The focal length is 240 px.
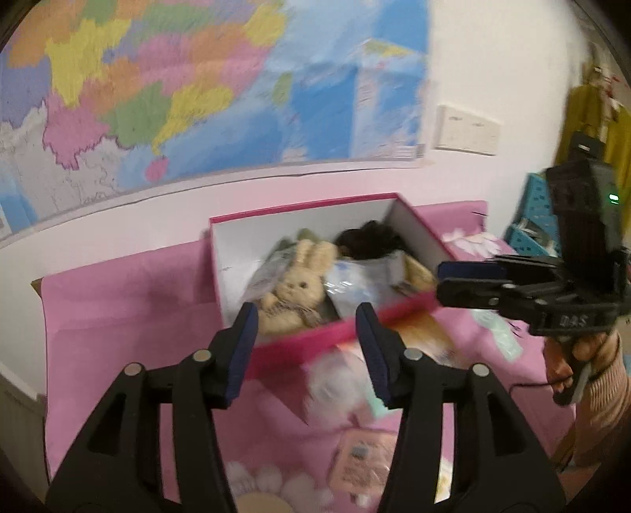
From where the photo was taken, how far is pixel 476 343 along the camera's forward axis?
26.4 centimetres

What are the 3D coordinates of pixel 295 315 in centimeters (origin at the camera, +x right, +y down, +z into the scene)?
(-1.1, 6.7, 23.3)

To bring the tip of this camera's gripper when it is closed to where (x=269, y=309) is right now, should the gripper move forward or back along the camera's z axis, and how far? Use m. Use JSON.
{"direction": "forward", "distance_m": 0.107}

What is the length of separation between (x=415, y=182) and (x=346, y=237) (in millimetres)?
186

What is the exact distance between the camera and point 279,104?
0.855 ft

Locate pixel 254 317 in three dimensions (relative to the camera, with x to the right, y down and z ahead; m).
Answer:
(-0.025, 0.033, 0.110)

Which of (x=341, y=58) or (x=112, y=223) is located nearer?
(x=341, y=58)

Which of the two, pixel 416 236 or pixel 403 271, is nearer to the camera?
pixel 403 271

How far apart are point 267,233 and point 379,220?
0.608 ft

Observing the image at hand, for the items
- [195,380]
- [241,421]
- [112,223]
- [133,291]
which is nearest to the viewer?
[195,380]

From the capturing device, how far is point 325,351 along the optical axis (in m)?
0.229

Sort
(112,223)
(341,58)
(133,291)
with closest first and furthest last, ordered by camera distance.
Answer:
(341,58) → (112,223) → (133,291)

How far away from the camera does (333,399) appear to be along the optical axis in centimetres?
17.6

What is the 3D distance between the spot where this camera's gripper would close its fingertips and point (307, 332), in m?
0.067

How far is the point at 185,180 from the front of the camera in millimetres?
280

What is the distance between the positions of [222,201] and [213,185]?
27 millimetres

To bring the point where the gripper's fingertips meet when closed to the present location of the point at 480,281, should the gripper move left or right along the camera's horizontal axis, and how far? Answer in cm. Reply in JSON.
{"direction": "right", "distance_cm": 10.6}

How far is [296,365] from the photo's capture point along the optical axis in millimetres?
240

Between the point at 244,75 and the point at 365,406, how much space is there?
36.4 centimetres

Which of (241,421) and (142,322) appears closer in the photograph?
(241,421)

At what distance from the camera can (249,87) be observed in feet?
0.769

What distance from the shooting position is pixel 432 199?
45.4 cm

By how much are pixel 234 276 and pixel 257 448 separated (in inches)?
9.13

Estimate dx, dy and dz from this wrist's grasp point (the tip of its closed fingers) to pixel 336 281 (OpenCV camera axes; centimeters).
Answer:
(3.2, 0.1, 12.5)

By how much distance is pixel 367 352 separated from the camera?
0.091m

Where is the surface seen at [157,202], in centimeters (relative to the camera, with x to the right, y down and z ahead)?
(-20.3, -6.2, 28.2)

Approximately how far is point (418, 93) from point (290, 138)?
8.78 inches
